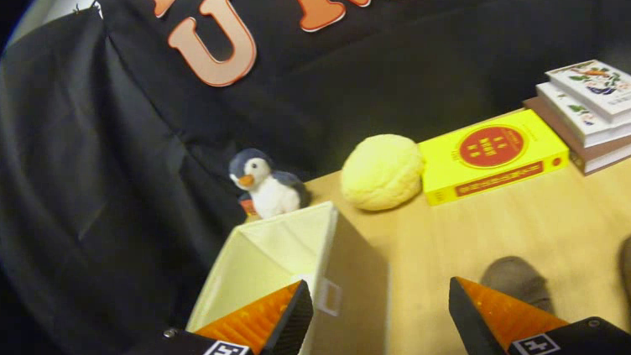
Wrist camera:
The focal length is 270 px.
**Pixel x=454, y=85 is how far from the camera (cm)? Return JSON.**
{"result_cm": 59.0}

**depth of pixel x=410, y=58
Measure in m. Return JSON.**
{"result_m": 0.584}

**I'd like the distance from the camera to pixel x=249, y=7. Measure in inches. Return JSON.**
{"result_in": 23.6}

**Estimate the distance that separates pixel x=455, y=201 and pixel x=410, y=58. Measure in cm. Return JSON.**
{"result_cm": 41.6}

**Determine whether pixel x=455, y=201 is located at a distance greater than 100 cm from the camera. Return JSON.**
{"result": false}

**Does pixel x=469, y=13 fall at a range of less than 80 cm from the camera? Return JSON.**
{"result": true}

